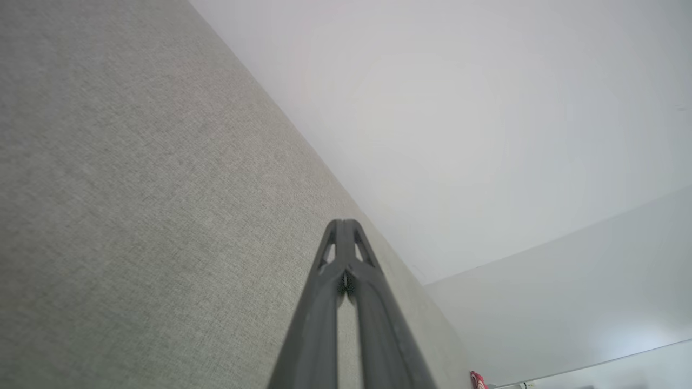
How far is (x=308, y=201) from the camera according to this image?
315 mm

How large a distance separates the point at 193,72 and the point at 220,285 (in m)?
0.22

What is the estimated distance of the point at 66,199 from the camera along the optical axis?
0.444 ft

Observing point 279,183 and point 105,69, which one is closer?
point 105,69

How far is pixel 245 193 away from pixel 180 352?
0.13m

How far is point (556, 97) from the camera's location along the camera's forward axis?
1.404ft

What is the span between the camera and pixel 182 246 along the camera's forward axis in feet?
0.57

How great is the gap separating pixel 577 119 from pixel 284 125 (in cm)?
49.4

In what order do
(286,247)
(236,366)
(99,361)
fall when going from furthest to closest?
(286,247) → (236,366) → (99,361)

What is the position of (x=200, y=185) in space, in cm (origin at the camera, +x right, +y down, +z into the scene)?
(-11.1, 0.0, 20.4)

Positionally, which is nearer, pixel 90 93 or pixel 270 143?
pixel 90 93

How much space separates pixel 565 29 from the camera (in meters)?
0.38

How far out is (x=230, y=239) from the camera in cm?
20.2

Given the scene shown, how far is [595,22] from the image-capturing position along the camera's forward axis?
1.195ft

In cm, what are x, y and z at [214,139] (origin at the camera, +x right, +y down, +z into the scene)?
(-11.8, -4.2, 24.2)

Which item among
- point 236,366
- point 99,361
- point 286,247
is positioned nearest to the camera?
point 99,361

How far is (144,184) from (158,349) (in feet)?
0.33

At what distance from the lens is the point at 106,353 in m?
0.12

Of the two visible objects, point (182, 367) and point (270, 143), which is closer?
point (182, 367)

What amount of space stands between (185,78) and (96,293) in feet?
0.67

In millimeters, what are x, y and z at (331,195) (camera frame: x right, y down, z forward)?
(-17, 15, 376)

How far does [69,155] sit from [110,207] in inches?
1.45

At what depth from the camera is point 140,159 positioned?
17.7 centimetres
